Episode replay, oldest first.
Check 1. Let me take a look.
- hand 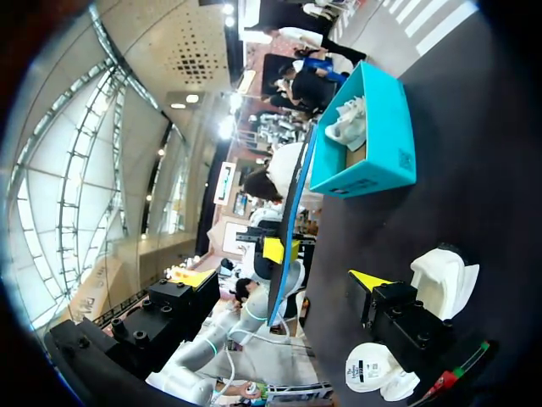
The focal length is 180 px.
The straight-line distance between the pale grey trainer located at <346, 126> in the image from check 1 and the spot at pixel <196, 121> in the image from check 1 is 6607 millimetres.
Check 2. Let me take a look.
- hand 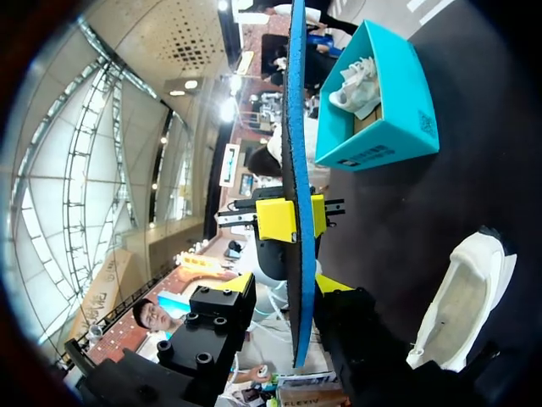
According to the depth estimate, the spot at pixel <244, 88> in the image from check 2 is 4911 millimetres from the camera.
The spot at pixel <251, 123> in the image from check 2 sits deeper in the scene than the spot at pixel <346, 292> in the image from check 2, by 5501 millimetres.
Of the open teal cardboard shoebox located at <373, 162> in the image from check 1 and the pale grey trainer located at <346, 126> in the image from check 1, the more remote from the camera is the pale grey trainer.
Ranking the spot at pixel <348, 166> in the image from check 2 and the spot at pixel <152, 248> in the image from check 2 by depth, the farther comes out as the spot at pixel <152, 248> in the image from check 2.
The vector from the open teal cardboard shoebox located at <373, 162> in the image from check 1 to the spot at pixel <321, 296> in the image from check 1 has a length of 579 millimetres.
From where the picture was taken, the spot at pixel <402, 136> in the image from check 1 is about 299 millimetres away.
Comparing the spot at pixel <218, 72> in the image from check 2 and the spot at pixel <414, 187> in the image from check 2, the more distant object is the spot at pixel <218, 72> in the image from check 2.
